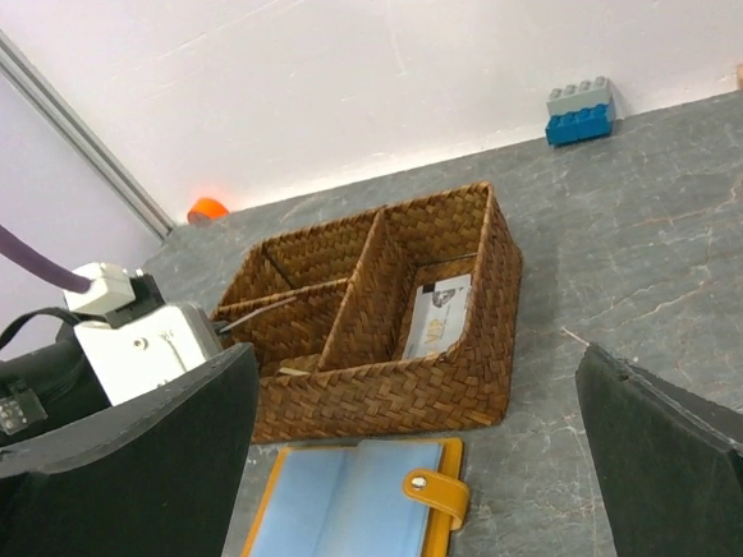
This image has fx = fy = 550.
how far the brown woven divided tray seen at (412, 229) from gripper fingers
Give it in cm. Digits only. 37.1
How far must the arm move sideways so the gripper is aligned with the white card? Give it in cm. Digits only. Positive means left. -1.5
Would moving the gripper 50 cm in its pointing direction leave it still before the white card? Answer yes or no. No.
